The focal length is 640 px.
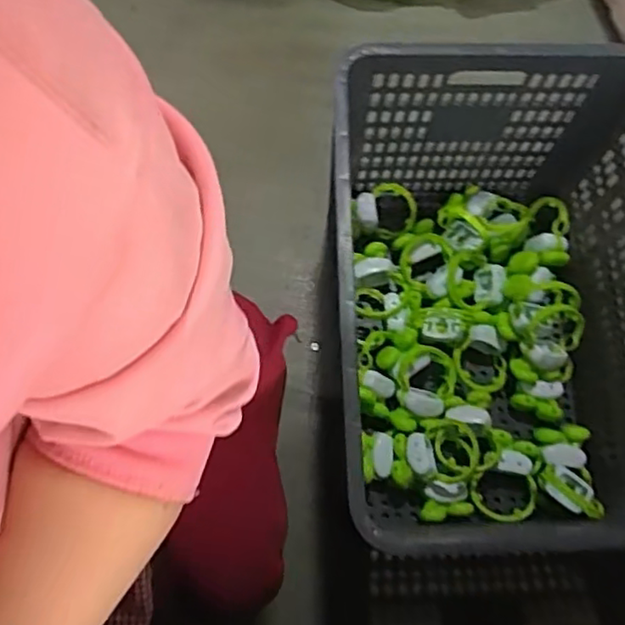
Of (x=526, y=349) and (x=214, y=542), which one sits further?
(x=526, y=349)

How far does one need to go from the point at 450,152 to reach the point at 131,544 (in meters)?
0.90

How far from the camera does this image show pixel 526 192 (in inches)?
44.78

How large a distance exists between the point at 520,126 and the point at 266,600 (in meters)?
0.75

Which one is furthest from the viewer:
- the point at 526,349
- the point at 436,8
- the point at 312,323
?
the point at 436,8

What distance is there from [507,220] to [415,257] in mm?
169

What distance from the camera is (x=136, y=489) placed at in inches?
10.21

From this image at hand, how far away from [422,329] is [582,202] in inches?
12.91

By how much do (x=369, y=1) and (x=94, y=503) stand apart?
4.140 ft

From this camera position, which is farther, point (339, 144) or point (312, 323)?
point (312, 323)

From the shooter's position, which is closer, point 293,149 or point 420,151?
point 420,151

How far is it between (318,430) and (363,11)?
2.778 ft

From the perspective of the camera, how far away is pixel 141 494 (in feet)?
0.85

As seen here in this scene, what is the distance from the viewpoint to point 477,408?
3.181 feet

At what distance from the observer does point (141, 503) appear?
26.1 cm

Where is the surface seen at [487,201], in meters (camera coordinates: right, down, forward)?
(0.300, -0.189, 1.084)

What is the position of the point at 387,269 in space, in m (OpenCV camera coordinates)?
(0.124, -0.070, 1.045)

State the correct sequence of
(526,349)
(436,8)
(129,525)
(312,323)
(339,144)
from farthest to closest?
(436,8), (312,323), (526,349), (339,144), (129,525)

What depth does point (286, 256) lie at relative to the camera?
109.4 cm

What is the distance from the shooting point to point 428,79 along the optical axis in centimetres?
84.7

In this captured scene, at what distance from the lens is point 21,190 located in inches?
5.29

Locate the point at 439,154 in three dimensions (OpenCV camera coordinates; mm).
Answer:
(207, -256, 1033)

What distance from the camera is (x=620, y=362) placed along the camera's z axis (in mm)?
877
